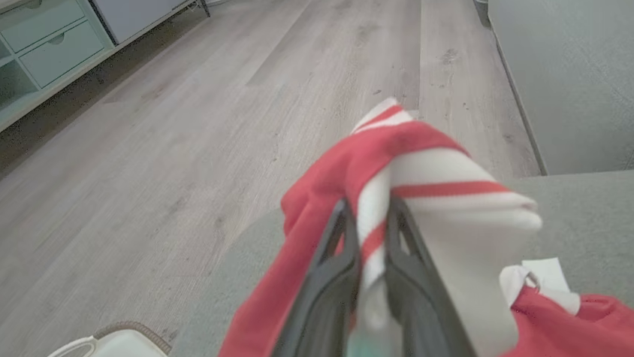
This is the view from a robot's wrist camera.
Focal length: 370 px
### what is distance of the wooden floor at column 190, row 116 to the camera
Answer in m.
Approximately 1.48m.

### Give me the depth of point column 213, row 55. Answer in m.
Point column 213, row 55 sits about 1.97m away.

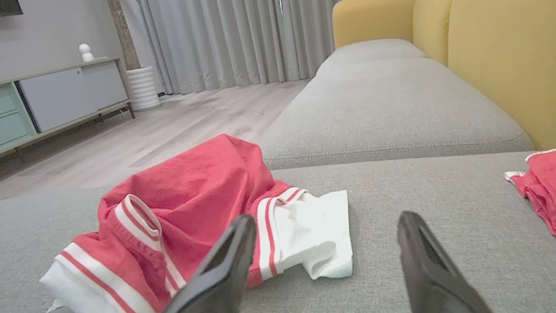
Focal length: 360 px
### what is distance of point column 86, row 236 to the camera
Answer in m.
Approximately 0.28m.

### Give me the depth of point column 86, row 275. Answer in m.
Point column 86, row 275 sits about 0.25m away.

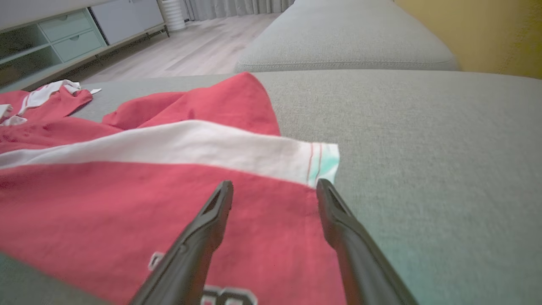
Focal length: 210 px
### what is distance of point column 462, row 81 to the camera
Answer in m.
Approximately 0.27m.

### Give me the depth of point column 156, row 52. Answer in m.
Point column 156, row 52 sits about 2.08m away.

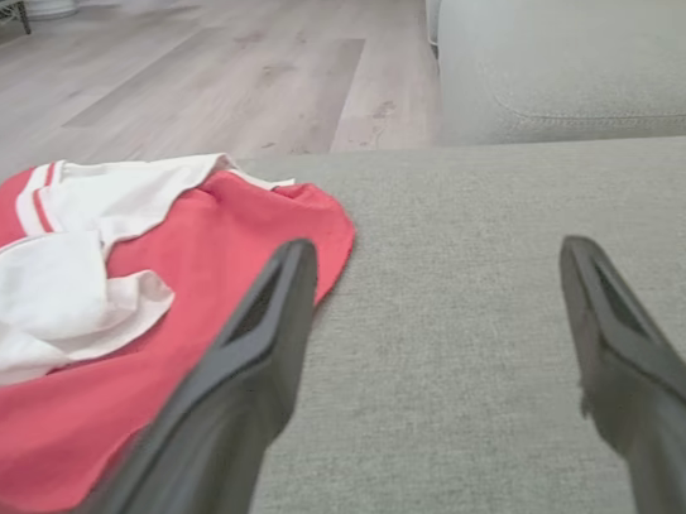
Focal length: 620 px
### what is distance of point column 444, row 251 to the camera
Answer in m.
Approximately 0.30m.

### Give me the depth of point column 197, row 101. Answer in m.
Point column 197, row 101 sits about 1.79m away.

